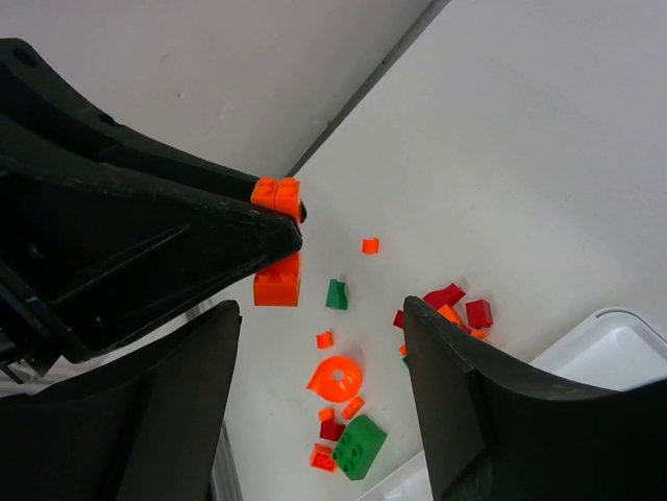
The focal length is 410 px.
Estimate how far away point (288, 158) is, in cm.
68.1
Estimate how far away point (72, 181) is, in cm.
11.5
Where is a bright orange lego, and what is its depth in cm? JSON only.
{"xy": [337, 380], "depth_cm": 40.8}
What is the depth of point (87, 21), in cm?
44.5
